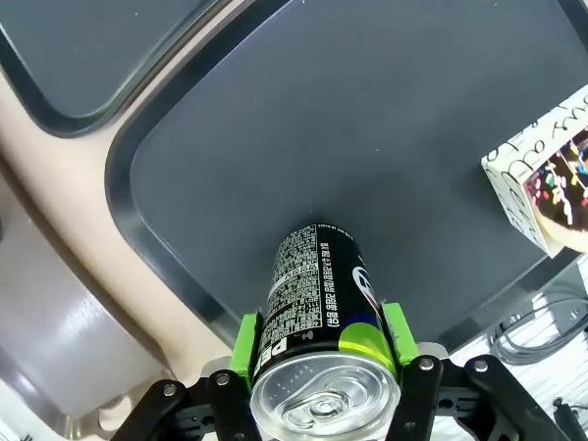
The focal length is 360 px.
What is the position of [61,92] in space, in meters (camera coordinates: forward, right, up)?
(0.205, -0.166, 0.091)

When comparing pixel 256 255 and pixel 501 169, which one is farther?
pixel 256 255

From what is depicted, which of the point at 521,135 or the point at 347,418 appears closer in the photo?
the point at 347,418

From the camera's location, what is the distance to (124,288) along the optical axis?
255 mm

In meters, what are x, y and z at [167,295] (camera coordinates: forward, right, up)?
(0.253, -0.095, -0.056)

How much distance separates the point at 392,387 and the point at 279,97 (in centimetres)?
16.1

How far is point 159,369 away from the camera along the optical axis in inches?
10.96

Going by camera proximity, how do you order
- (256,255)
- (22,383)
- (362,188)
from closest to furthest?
(362,188), (256,255), (22,383)

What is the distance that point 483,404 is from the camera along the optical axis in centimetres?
8.3

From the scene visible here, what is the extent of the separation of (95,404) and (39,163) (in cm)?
26.8

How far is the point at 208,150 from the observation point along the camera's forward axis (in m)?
0.211

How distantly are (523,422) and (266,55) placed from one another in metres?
0.204

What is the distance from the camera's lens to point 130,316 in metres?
0.265

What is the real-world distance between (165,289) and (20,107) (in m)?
0.190

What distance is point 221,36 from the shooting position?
0.611 ft

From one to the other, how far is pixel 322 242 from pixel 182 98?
0.120m

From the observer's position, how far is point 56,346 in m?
0.291

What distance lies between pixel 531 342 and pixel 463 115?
0.400 m

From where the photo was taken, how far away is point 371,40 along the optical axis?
18.0cm

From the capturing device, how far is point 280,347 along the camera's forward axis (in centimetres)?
10.9

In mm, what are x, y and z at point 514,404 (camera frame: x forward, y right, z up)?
(73, 59, -49)

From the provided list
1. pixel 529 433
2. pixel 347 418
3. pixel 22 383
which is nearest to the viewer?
pixel 529 433

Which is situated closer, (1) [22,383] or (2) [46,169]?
(2) [46,169]
